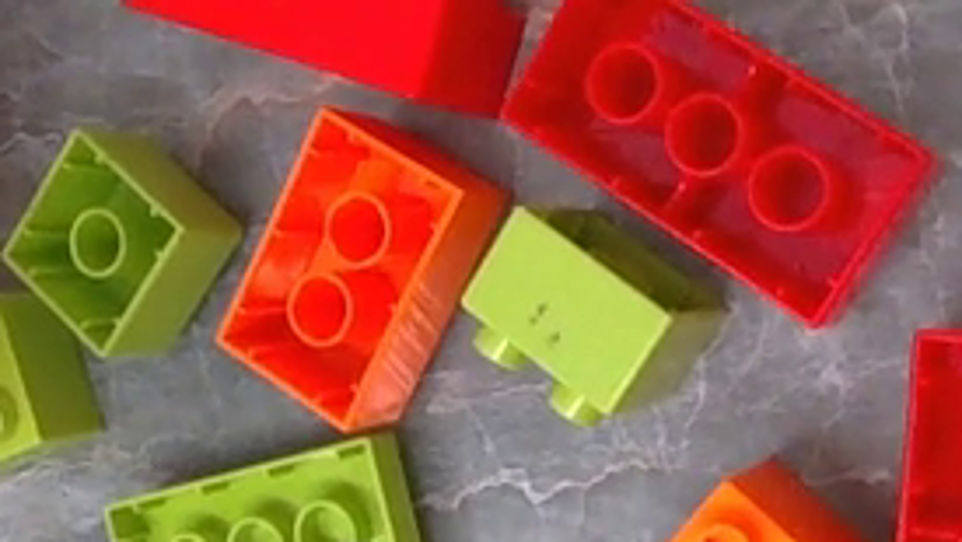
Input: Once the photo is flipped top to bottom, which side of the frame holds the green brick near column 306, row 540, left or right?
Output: left
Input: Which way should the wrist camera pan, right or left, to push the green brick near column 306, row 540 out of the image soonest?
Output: right
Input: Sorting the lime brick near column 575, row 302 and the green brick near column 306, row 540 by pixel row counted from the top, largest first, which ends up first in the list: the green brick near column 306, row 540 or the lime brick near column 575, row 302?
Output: the green brick
